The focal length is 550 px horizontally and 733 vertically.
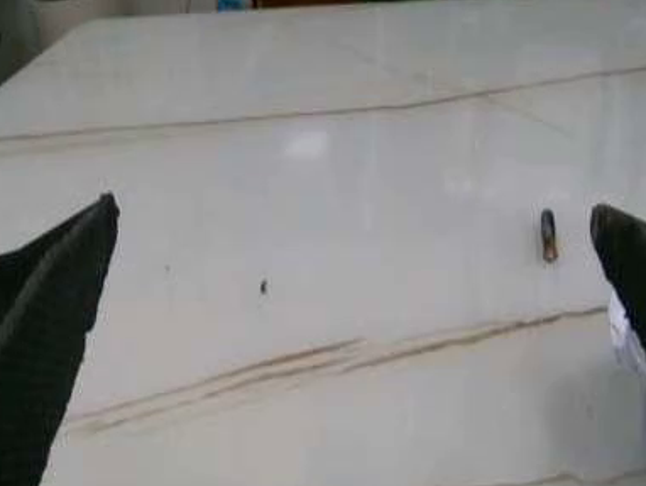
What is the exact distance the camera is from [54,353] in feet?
0.29

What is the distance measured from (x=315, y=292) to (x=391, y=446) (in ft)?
0.38

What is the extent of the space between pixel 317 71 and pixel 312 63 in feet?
0.08

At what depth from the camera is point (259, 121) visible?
58.9 centimetres

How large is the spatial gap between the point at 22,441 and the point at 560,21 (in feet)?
2.53

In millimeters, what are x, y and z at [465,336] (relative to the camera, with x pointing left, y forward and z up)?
(-90, 355, -43)

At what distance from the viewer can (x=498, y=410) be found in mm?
314

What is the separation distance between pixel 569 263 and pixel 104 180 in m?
0.41

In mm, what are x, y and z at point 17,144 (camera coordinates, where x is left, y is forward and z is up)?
(345, 596, 83)

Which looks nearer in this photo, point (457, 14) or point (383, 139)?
point (383, 139)

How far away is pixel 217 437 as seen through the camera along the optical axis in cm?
31.5

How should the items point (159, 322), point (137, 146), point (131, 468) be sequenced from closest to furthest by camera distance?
point (131, 468), point (159, 322), point (137, 146)

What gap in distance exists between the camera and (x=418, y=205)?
1.495 feet

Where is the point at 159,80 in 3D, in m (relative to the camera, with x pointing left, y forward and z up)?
(0.213, 0.699, 0.159)

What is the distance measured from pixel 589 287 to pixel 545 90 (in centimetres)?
25.8

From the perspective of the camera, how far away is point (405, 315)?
1.213 ft

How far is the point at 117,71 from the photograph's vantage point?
2.403 feet

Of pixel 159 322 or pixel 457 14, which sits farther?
pixel 457 14

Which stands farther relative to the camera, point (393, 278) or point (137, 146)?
point (137, 146)

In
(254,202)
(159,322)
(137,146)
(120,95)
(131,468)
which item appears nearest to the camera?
(131,468)

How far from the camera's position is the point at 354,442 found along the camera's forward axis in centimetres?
30.7

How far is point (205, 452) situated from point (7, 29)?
2.99 meters

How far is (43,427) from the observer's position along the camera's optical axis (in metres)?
0.09
